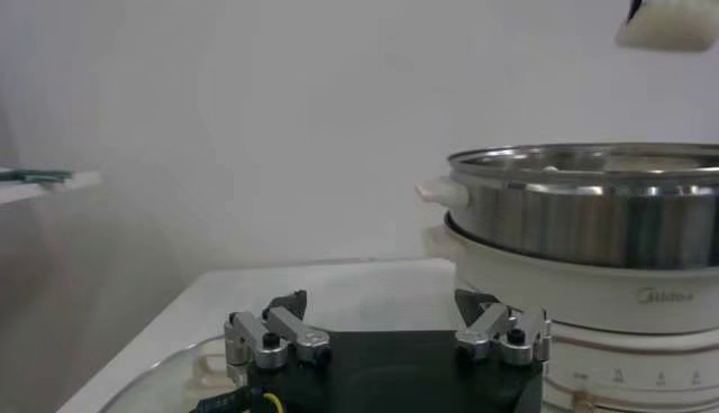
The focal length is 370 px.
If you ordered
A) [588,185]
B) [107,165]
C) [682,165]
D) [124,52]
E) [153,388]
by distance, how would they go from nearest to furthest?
[588,185] < [153,388] < [682,165] < [124,52] < [107,165]

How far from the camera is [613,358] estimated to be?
0.28m

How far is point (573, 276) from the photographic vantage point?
0.29 metres

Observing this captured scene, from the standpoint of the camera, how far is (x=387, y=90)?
0.64 m

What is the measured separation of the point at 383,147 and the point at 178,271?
0.46m

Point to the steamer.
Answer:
[585, 212]

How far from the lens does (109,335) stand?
2.403 feet

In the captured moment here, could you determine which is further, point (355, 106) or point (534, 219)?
point (355, 106)

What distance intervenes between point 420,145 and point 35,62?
2.185 feet

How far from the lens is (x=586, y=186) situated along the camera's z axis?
27.2 centimetres

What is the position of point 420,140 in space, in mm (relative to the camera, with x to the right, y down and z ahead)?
(103, -124, 660)

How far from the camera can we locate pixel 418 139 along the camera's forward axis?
0.66m

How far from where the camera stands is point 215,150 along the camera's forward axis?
655 millimetres

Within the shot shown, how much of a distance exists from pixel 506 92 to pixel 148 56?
2.014 feet

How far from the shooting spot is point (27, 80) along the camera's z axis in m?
0.62

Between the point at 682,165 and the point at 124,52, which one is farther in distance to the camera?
the point at 124,52

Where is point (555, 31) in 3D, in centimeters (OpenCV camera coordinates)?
(32.7, -30.3, 62.2)

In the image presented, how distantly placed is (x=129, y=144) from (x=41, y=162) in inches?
6.44
